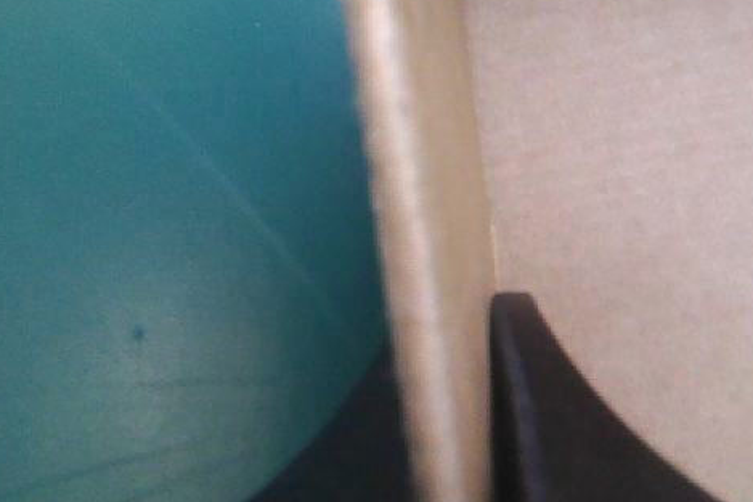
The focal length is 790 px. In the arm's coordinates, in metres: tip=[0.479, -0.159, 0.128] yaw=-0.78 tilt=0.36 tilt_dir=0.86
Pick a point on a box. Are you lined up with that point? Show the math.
Box: pixel (667, 36)
Going straight down, the gripper lands at: (475, 304)
Gap right in the picture ~ 0.038 m
Gap up in the picture ~ 0.050 m
Picture right, in the arm's axes = (cos(yaw), sin(yaw)) = (cos(-0.78), sin(-0.78)) = (0.711, -0.703)
Picture up, in the arm's axes = (-sin(yaw), cos(yaw)) = (0.703, 0.711)
Move = gap right * picture right + gap up * picture up = 0.038 * (0.711, -0.703) + 0.050 * (0.703, 0.711) = (0.062, 0.009) m
New position = tip + move = (0.479, -0.159) + (0.062, 0.009) = (0.541, -0.150) m
Distance to move = sqrt(0.062**2 + 0.009**2) = 0.063 m
Lined up (within 0.02 m)? 0.063 >= 0.02, so no
